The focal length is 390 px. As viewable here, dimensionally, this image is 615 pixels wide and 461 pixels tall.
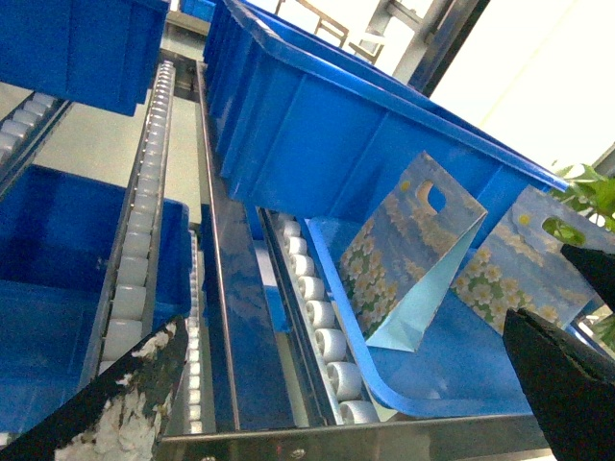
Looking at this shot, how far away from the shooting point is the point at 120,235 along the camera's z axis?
0.38m

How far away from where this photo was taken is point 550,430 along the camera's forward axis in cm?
8.7

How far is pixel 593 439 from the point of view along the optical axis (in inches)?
2.96

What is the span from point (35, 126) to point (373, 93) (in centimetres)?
42.4

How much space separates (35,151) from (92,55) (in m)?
0.16

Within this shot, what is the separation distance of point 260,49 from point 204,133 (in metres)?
0.23

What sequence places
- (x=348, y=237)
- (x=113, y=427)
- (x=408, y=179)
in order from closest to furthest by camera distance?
1. (x=113, y=427)
2. (x=408, y=179)
3. (x=348, y=237)

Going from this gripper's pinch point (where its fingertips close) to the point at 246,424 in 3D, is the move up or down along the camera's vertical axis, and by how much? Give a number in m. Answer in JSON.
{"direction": "down", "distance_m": 0.086}

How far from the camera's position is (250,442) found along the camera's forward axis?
219mm

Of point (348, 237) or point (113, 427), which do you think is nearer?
point (113, 427)

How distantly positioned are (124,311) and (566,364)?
0.29 meters

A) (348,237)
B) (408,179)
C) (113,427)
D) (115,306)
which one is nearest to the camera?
(113,427)

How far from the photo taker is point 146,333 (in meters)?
0.29

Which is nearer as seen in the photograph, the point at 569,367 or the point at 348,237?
the point at 569,367

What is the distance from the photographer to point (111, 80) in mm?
557

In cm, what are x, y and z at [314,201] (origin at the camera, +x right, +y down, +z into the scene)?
(-0.2, -4.5, 46.4)

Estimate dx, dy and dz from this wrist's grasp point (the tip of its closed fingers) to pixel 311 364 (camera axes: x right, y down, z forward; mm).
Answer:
(-13, 87, 237)

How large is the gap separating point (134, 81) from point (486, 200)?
544 millimetres

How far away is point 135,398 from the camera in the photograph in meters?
0.07

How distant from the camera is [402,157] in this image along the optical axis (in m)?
0.45

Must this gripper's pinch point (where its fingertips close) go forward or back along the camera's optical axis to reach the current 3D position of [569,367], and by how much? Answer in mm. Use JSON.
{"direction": "back", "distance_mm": 21}

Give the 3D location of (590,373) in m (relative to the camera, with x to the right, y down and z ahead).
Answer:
(0.053, 0.026, 0.075)

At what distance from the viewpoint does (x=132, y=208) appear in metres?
0.42

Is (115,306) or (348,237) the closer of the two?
(115,306)

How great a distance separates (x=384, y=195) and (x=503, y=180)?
0.610 ft

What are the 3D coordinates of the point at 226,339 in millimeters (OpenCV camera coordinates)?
(-64, 72, 274)

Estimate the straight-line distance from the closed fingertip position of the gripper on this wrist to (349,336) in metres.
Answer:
0.22
